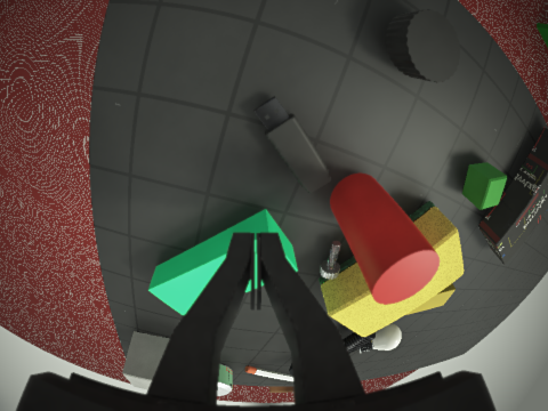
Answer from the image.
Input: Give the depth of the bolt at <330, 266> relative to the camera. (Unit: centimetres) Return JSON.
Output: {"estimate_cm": 16.3}
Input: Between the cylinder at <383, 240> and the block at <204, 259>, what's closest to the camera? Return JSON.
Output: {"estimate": "cylinder"}
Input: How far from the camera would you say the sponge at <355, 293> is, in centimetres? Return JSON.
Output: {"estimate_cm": 15.0}
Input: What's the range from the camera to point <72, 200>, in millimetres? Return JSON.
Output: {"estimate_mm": 1001}
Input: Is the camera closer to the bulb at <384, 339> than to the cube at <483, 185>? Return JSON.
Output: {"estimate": false}
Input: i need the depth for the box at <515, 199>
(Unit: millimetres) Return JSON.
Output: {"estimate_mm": 147}
